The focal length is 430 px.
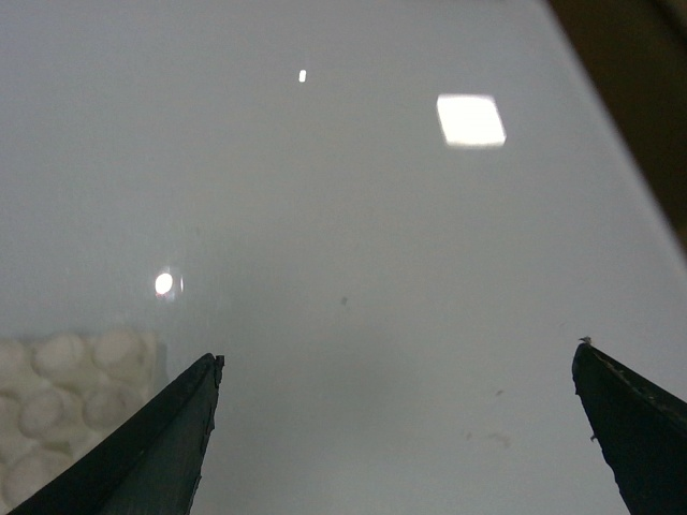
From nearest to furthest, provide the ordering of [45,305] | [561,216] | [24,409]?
[24,409], [45,305], [561,216]

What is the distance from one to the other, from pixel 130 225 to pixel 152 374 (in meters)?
0.130

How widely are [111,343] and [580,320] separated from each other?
1.163 ft

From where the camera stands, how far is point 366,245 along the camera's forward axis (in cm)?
35.8

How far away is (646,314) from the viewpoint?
1.149 feet

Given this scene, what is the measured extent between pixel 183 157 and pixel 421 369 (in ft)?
0.914

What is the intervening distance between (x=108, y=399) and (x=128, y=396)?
0.011m

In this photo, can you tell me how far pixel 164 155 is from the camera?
388mm

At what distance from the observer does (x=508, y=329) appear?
1.086 ft

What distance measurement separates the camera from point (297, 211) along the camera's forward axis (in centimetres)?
36.9

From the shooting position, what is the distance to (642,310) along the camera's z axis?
1.154ft

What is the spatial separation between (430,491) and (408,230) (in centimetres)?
20.1

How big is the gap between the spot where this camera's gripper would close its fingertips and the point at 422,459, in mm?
212

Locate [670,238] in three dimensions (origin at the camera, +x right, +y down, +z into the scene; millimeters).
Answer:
(304, -22, 394)

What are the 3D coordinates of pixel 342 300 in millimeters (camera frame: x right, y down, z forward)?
(-1, 30, 331)

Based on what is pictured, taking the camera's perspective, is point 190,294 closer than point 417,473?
No

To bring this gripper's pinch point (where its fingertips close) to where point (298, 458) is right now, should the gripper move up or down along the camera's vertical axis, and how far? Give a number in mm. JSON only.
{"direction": "down", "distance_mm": 103}

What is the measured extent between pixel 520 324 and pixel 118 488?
321 mm

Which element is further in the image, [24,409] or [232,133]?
[232,133]

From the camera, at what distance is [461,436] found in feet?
0.944

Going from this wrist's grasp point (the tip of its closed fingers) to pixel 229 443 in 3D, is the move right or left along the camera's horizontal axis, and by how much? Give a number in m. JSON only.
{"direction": "left", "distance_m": 0.081}

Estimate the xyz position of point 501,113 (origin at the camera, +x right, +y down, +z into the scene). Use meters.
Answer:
(0.171, -0.162, 0.461)

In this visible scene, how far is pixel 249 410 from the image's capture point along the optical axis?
0.284m

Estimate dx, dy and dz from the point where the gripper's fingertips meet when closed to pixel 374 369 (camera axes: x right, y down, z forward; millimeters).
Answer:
(14, 54, 205)

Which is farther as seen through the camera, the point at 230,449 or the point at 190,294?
the point at 190,294

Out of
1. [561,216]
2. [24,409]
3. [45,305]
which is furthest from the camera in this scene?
[561,216]

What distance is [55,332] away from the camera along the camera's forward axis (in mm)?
295
